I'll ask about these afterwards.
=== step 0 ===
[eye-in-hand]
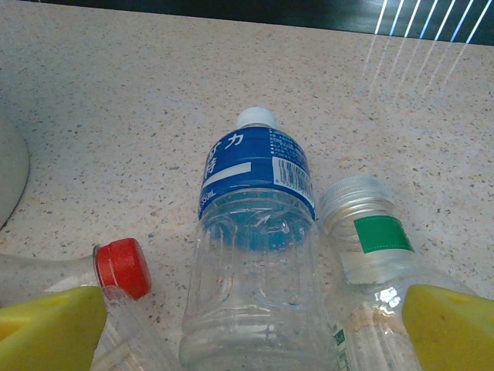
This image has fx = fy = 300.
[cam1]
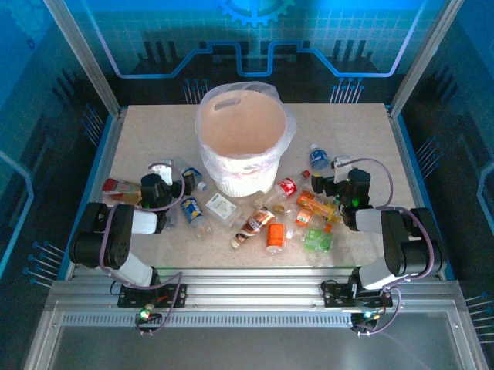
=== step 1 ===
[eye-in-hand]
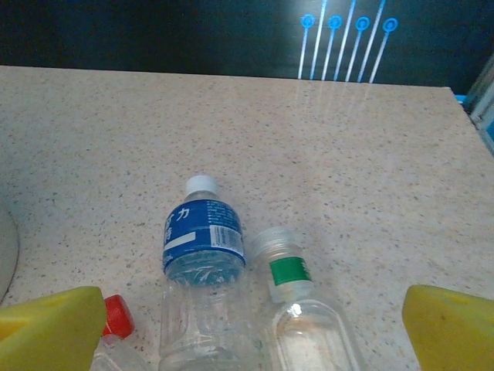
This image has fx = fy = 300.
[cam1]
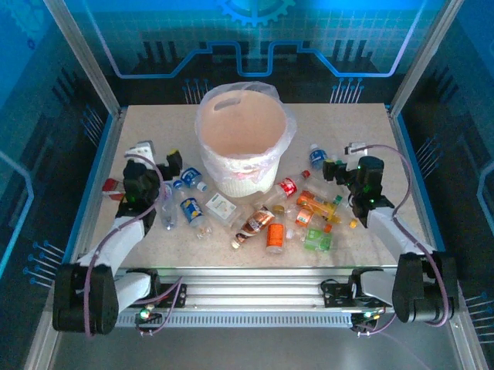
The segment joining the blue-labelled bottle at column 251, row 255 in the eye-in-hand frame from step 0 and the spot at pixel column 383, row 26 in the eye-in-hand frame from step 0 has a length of 0.389 m.
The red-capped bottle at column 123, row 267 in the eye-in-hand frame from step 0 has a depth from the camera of 0.138 m.
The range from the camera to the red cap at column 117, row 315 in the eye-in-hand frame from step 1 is 0.202 m.
